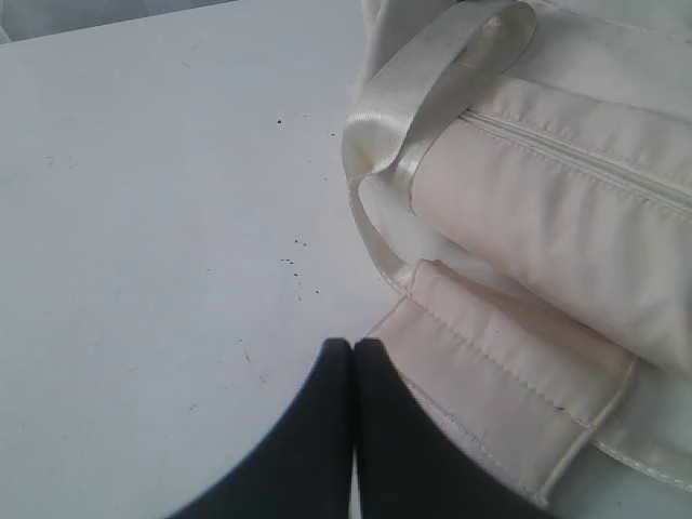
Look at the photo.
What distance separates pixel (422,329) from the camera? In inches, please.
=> 10.4
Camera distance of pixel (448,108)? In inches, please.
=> 10.7
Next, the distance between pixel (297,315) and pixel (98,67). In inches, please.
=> 15.6
